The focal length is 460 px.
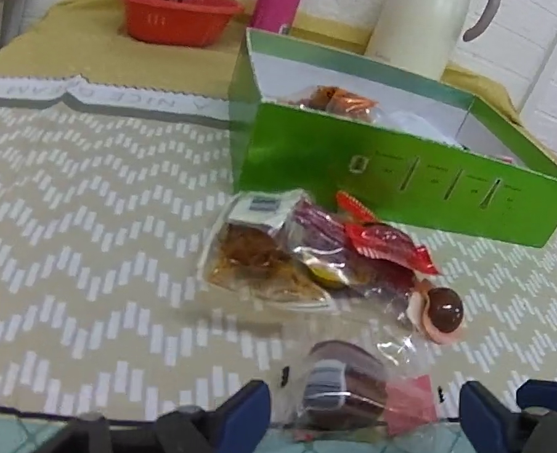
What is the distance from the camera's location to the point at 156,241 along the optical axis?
0.246 meters

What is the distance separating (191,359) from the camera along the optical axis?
7.47 inches

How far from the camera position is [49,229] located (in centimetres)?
23.1

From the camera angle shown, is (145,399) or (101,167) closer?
(145,399)

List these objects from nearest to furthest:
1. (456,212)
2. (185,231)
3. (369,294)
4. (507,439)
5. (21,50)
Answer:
(507,439) → (369,294) → (185,231) → (456,212) → (21,50)

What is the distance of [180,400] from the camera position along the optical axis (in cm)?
17.0

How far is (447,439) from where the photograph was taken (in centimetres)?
18.0

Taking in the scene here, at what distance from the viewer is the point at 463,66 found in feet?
2.582

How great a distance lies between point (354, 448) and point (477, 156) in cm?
21.9

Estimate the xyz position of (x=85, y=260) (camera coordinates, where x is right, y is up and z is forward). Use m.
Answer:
(-0.100, -0.015, 0.221)

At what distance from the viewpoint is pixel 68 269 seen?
0.698 feet

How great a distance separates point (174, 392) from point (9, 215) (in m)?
0.147

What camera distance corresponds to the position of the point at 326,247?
0.777 feet

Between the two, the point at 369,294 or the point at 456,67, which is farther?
the point at 456,67

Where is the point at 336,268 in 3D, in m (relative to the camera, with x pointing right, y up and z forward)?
(0.030, -0.021, 0.234)

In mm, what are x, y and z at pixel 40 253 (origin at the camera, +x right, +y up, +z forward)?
(-125, -10, 216)

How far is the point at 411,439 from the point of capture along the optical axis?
17.7 centimetres

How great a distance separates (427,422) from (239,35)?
65.2cm

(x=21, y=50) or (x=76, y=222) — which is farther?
(x=21, y=50)

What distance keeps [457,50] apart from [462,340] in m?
0.698

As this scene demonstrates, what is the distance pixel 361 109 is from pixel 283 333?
0.166 m

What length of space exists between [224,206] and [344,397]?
164 millimetres

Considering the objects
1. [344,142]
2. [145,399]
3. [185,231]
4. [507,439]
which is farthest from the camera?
[344,142]
